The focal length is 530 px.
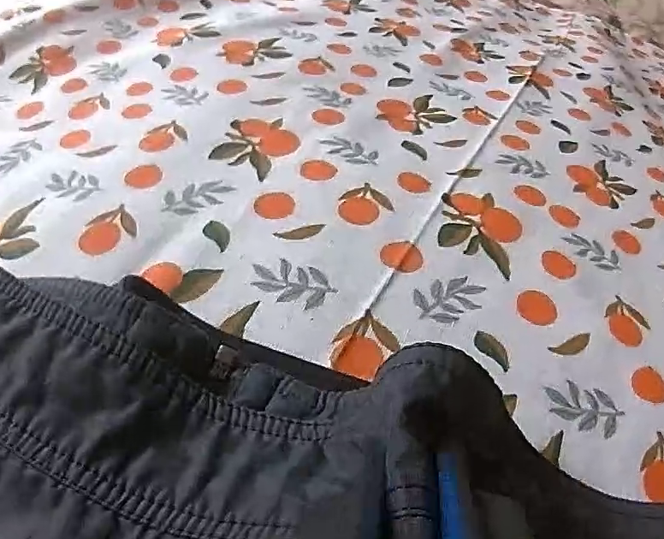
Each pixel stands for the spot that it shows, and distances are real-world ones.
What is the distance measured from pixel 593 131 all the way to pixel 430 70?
14.3 centimetres

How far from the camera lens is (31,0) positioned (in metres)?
0.496

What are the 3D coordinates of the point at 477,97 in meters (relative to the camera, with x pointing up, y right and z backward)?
(0.137, 0.110, -0.388)

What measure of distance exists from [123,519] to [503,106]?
1.241 ft

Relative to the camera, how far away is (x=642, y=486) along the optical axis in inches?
6.72

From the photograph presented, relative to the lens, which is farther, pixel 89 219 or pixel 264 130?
pixel 264 130

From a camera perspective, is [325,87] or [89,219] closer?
[89,219]

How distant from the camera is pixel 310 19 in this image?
0.456 metres

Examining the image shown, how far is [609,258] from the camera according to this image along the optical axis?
0.884ft

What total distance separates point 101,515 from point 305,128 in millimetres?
255

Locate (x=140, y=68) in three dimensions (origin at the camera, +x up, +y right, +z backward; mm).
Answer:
(151, -146, -356)

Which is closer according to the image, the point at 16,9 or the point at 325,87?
the point at 325,87

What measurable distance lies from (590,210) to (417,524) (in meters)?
0.265

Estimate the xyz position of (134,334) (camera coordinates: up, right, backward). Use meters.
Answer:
(-0.019, -0.065, -0.162)

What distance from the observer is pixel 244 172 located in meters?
0.283

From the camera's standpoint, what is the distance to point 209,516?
0.126 m

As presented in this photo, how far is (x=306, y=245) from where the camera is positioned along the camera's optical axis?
247mm

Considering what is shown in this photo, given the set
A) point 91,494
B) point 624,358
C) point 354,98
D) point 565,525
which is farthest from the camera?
point 354,98

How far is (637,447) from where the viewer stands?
18.3 centimetres

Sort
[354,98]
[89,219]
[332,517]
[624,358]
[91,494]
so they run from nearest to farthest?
[332,517], [91,494], [624,358], [89,219], [354,98]

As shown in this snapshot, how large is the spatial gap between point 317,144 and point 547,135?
0.177 m

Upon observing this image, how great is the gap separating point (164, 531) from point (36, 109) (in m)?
0.306

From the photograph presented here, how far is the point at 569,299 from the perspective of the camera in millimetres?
240
